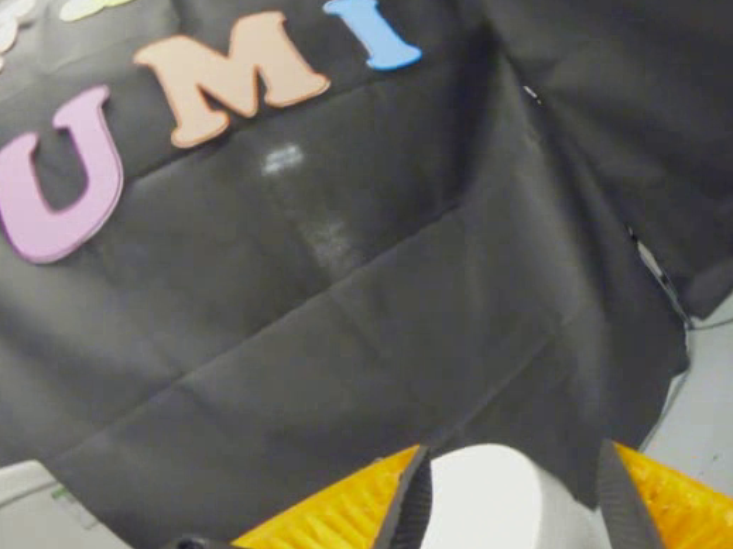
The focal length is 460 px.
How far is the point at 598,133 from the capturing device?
991 mm

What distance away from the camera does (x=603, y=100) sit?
0.947 meters

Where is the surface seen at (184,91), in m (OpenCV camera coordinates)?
(-0.370, -0.375, 0.761)

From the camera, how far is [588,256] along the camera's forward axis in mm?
889

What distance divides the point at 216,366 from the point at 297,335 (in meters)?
0.140

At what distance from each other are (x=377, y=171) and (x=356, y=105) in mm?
171

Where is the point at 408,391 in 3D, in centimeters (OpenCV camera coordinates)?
(6.0, 21.3, 71.8)

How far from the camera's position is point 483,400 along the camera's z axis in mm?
737

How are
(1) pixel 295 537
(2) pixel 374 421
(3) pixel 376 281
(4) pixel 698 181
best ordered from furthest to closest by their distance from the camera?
(4) pixel 698 181
(3) pixel 376 281
(2) pixel 374 421
(1) pixel 295 537

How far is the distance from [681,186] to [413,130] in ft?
2.248

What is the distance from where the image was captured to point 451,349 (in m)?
0.762

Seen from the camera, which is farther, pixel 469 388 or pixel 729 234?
pixel 729 234

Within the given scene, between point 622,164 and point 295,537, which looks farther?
point 622,164

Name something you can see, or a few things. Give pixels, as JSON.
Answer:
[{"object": "white cistern", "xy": [16, 538]}]

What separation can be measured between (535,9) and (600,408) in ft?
3.668

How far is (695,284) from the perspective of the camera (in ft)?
3.158

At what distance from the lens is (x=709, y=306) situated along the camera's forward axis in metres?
0.926

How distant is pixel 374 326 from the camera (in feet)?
2.455
